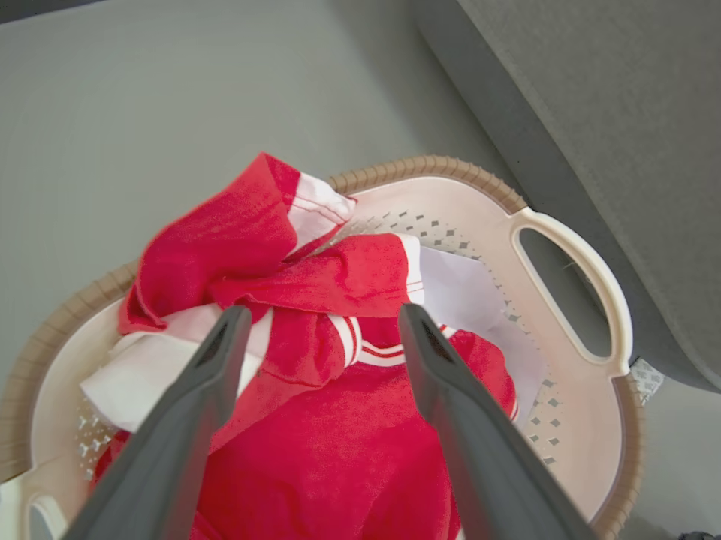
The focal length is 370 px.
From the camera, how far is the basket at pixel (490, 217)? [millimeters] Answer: I'd estimate 247 millimeters.
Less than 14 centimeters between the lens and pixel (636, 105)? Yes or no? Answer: No.
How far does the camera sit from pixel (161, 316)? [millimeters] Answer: The depth is 161 millimeters.
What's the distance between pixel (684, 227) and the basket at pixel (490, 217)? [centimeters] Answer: Around 15.2 centimeters.
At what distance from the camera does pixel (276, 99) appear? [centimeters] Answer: Roughly 38.1 centimeters from the viewpoint.
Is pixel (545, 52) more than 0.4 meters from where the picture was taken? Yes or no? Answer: No.
